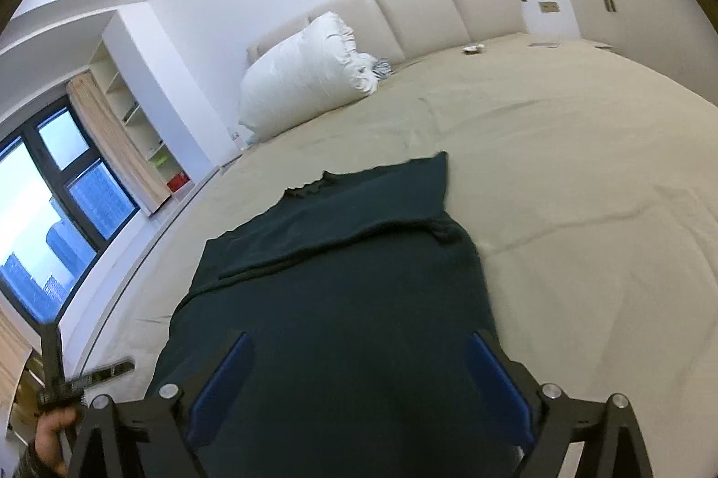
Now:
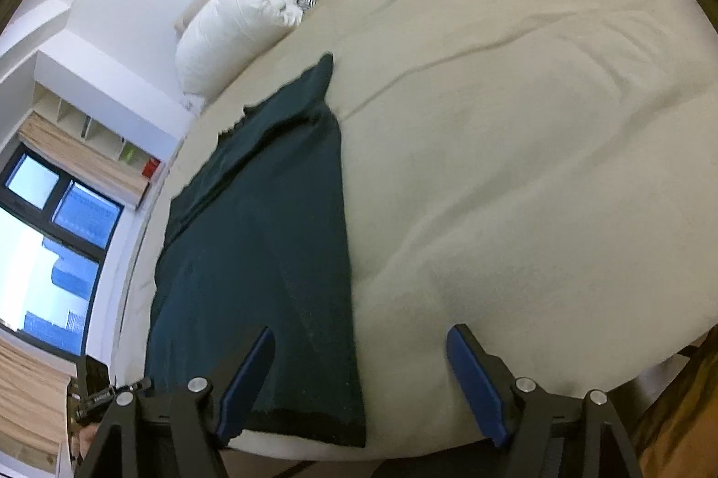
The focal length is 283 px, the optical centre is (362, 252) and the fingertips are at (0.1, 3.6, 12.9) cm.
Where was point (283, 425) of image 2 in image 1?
out of view
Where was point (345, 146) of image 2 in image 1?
[496, 294]
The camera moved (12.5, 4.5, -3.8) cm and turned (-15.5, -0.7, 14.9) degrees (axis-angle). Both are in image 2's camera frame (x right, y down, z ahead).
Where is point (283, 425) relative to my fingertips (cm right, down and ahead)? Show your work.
Same point in image 1: out of view, so can't triangulate
Depth by eye: about 15.6 cm
Right of the camera: about -5.2 cm
Down from the camera: about 11.4 cm
From the fingertips = (right, down, depth) - fingertips = (-5.2, 11.4, 15.6) - (0.1, 3.6, 12.9) = (-5.3, 7.8, 2.7) cm
Between the fingers? no
